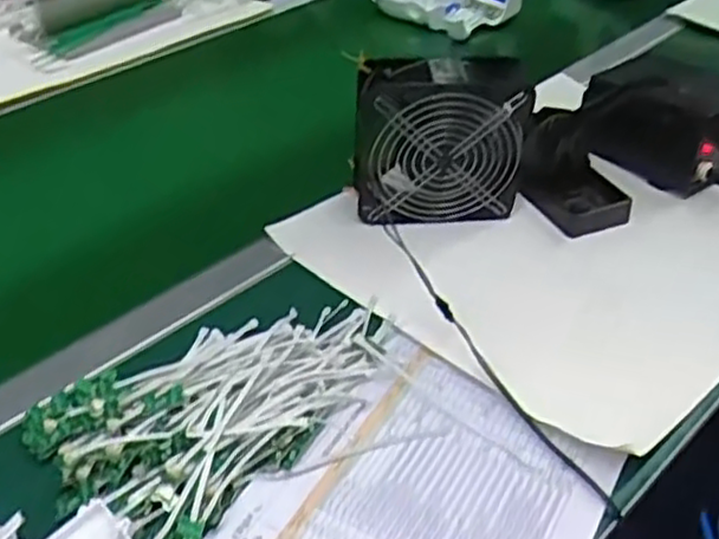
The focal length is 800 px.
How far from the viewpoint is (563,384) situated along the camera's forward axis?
766 mm

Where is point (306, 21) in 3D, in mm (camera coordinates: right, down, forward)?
(-73, -346, 1114)

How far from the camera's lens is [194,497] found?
1.654 feet

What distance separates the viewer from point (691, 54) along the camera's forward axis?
3.032ft

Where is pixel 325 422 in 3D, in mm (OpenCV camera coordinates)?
(-24, 108, 567)

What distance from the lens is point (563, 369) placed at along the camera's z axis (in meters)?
0.753

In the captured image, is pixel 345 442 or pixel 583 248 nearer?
pixel 345 442

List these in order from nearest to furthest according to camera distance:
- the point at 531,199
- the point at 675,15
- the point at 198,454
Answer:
1. the point at 198,454
2. the point at 531,199
3. the point at 675,15

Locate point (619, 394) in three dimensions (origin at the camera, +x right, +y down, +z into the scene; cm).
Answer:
(24.5, 11.8, 76.9)

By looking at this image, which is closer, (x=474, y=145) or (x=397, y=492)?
(x=397, y=492)

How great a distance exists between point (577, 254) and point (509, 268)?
0.062m

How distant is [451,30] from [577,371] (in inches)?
19.72

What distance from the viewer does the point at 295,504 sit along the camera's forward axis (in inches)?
20.98

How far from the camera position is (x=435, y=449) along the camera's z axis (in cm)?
56.7

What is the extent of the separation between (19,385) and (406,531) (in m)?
0.349

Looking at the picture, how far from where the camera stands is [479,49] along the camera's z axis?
3.467 feet

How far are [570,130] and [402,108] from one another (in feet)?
0.577

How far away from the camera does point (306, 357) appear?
60.2cm

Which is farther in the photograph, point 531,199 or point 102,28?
point 102,28

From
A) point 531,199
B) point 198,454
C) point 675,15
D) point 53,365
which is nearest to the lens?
point 198,454

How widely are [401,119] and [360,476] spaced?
29.7cm

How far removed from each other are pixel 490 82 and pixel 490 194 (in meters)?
0.113

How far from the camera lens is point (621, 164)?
78.1cm
